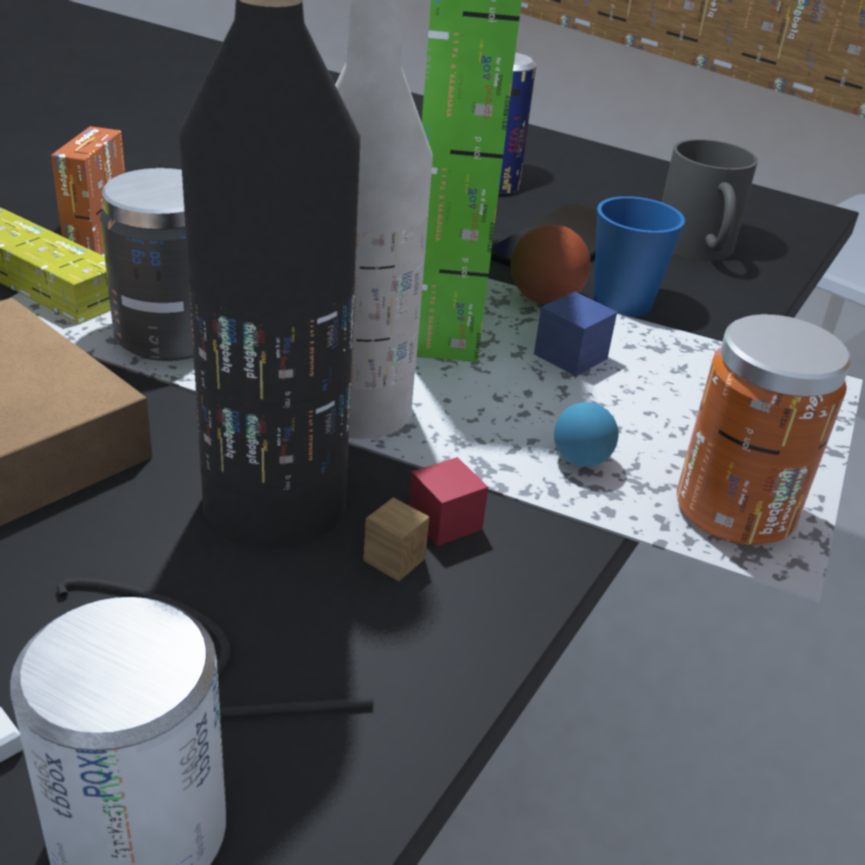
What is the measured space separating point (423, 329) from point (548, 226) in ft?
0.514

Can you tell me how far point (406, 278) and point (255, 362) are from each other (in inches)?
5.74

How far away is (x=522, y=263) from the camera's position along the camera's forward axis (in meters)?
0.842

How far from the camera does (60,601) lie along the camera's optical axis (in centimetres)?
55.5

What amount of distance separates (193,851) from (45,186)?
0.766 m

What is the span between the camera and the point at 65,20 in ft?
4.856

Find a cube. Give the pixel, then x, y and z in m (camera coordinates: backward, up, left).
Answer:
(574, 333), at (-0.768, 0.074, -0.106)

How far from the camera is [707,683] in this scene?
1.529 meters

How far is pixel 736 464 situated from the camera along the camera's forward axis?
23.68 inches

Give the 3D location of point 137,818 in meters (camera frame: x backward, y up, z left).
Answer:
(-0.383, -0.144, 0.110)

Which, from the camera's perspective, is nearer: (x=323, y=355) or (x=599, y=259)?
(x=323, y=355)

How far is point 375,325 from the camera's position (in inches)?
25.45

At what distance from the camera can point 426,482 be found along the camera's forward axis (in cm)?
61.2

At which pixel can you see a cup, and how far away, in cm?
[633, 252], 83.1 cm

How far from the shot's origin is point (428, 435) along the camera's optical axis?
0.705m

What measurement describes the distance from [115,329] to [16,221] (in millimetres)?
173

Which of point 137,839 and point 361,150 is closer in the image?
point 137,839

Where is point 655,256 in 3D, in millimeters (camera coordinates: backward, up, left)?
(-835, 143, -181)

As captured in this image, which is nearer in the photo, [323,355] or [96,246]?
[323,355]
